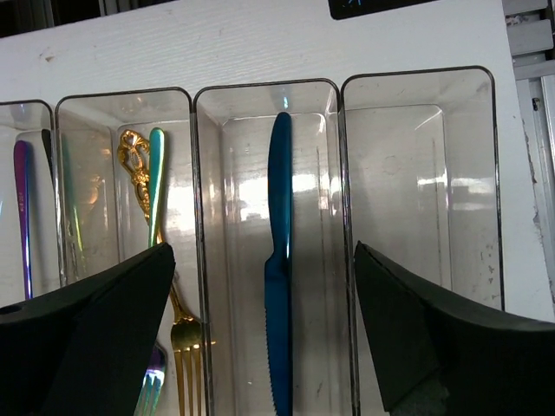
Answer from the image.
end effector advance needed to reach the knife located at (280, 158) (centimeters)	9.4
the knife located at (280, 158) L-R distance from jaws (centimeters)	right: 0.8
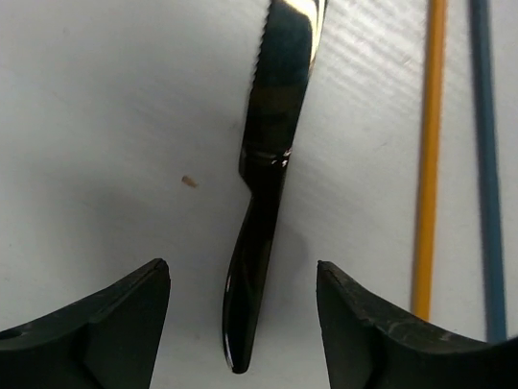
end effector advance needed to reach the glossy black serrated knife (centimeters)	5.2
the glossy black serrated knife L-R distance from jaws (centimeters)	right: 1.8
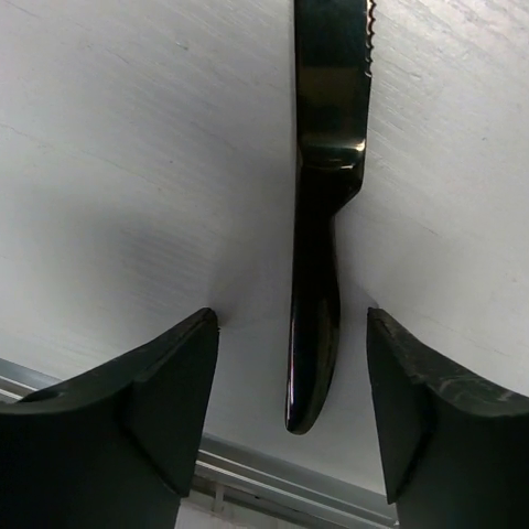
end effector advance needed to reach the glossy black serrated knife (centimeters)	2.9
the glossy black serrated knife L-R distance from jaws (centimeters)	right: 1.2
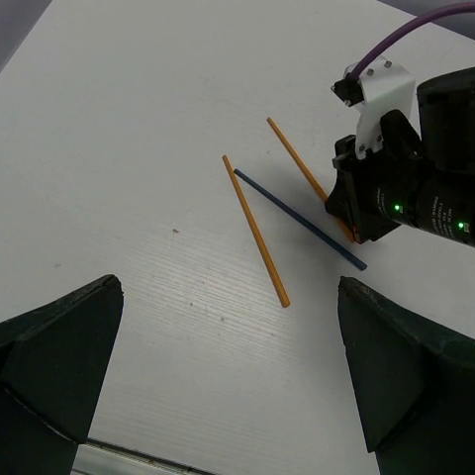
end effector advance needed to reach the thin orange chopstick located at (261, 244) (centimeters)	18.2
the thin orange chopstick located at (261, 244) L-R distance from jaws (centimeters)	right: 2.5
